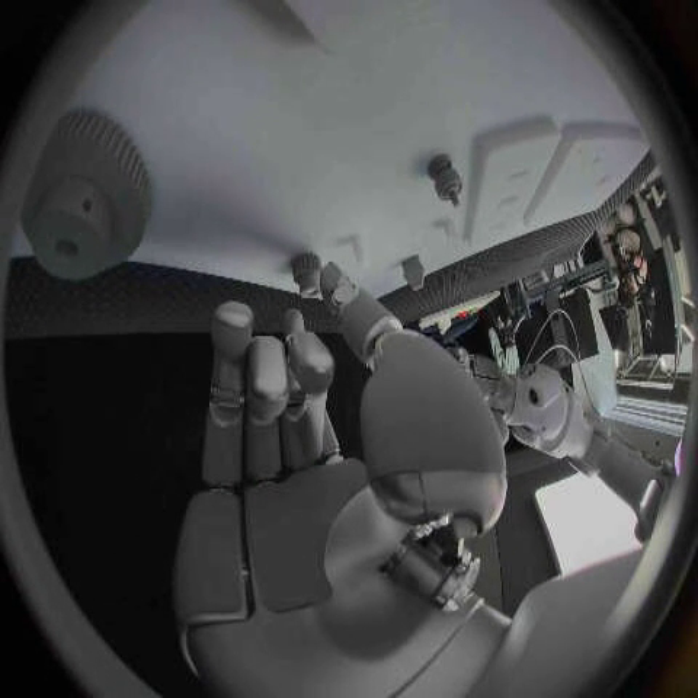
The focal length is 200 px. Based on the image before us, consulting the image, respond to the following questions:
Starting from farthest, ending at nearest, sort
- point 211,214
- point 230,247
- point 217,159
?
point 230,247 → point 211,214 → point 217,159

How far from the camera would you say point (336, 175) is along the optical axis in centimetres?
7.6

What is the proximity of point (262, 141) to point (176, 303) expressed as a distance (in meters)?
0.137

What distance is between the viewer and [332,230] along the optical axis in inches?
4.50

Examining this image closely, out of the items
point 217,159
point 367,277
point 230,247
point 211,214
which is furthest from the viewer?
point 367,277

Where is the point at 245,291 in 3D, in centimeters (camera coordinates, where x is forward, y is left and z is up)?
(15.6, 8.7, 4.1)

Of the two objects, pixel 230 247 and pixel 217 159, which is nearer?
pixel 217 159

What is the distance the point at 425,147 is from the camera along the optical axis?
6.7 cm

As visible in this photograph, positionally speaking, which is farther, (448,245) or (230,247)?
(448,245)

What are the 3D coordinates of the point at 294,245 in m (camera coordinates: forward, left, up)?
(0.117, 0.032, 0.054)

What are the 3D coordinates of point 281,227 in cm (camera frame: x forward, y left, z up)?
(9.8, 3.5, 5.5)

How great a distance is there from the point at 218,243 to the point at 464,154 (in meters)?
0.138

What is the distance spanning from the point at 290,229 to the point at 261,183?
0.112ft

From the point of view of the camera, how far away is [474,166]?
76mm

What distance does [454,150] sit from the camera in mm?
68

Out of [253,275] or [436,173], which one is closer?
[436,173]

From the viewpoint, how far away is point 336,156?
2.63 inches

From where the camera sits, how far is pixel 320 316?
0.306 metres

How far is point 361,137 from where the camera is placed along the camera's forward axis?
0.199 ft

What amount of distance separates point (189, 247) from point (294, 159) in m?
0.070

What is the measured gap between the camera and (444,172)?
7.3 cm

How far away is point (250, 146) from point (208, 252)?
0.205 feet

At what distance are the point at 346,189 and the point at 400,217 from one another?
4.8cm
